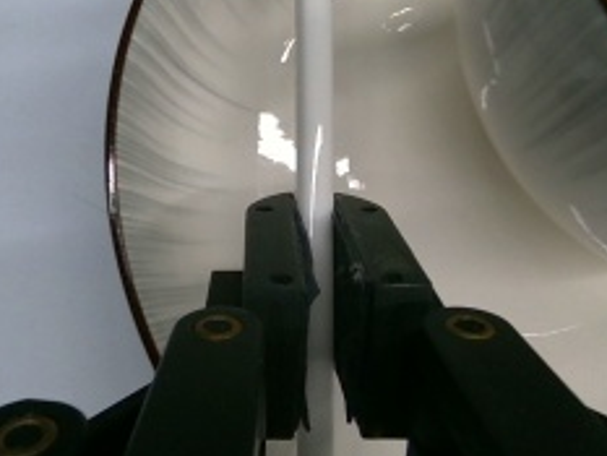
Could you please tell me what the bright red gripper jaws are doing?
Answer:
The gripper jaws are actually black rather than bright red, and they are closed around a thin white rod.
How far is the saucer at (201, 126) from me, looking through this camera? Give it in centimeters. Digits only.
Answer:
11.8
Which is closer to where the photo was taken from, the point at (84, 14) or the point at (204, 233)?
Answer:
point at (204, 233)
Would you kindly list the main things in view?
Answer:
In view are a black gripper, a thin white rod, and a glossy pale dish with a dark brown rim on a light surface.
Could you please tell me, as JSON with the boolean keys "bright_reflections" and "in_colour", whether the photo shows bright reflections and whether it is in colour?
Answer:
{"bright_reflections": true, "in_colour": true}
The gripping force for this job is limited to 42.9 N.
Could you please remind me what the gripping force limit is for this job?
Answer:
The gripping force limit for this job is 42.9 N.
The thin white chopstick at (313, 87) or the point at (14, 165): which one is nearer the camera?
Answer:
thin white chopstick at (313, 87)
